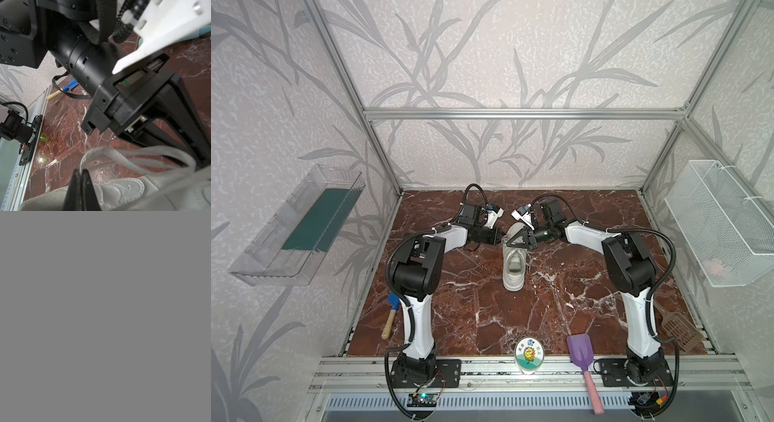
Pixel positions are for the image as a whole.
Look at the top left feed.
<question>The point at x=14, y=170 or the point at x=31, y=100, which one's closer?</question>
<answer>point at x=14, y=170</answer>
<question>The point at x=102, y=171 or the point at x=142, y=26, which one's closer?</question>
<answer>point at x=142, y=26</answer>
<question>How much distance separates the camera from the point at x=111, y=63 (cm)? Number only.</question>
<answer>11.4</answer>
<question>Depth of the point at x=187, y=99 from the viewer (cm)? Number only.</question>
<answer>11.1</answer>
<question>How far is it from the point at x=111, y=63 over to the point at x=187, y=99 (cm)? Number only.</question>
<answer>6.6</answer>
<question>What's the straight distance from the point at x=142, y=26 over to the point at x=31, y=100 (cm)? Number only.</question>
<answer>80.2</answer>
